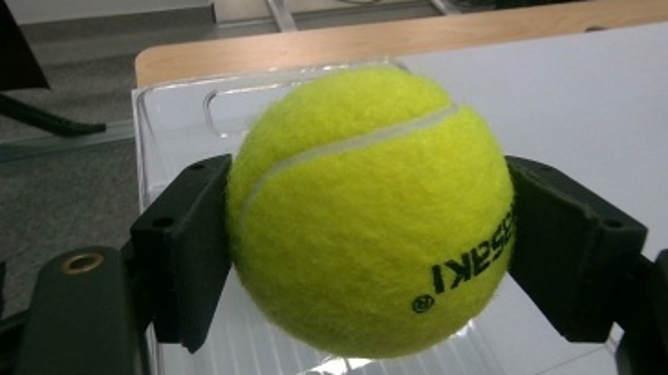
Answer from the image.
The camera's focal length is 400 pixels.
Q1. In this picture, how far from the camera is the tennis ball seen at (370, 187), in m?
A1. 0.077 metres.

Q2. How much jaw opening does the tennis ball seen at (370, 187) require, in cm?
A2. 6.6 centimetres.

